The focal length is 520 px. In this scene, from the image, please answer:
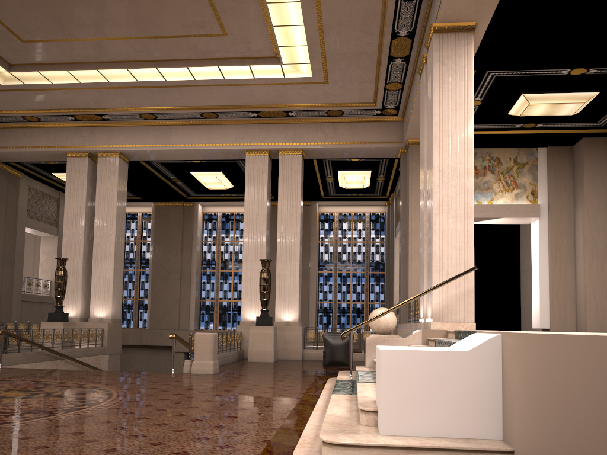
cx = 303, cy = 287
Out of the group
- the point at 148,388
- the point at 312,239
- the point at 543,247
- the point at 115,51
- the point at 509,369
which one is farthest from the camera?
the point at 312,239

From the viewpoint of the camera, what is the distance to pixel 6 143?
657 inches

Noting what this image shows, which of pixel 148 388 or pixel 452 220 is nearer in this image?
pixel 148 388

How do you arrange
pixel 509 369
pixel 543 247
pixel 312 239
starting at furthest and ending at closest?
1. pixel 312 239
2. pixel 543 247
3. pixel 509 369

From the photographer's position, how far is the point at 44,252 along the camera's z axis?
2153 cm

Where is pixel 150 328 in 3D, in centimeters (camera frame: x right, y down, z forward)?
(-671, 180, 2286)

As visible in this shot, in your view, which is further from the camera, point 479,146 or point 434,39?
point 479,146

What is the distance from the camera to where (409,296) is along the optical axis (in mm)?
14596

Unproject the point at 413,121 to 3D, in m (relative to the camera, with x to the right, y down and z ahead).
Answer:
(2.86, -4.31, 13.59)

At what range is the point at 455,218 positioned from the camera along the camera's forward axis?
896 cm

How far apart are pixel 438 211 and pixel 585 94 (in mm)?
6030

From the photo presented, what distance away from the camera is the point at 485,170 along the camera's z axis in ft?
50.6

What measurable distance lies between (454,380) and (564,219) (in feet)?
42.5

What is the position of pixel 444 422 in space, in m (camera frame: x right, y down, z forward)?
(1.09, 1.04, 4.03)

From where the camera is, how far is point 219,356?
12.5 metres

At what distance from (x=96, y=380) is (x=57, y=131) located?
1104 centimetres

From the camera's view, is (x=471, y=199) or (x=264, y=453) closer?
(x=264, y=453)

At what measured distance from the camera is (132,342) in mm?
22620

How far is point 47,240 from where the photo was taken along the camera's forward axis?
21558 mm

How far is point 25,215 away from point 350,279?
1304 cm

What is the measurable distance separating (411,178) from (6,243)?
551 inches

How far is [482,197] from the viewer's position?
1536cm

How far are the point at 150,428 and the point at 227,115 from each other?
496 inches
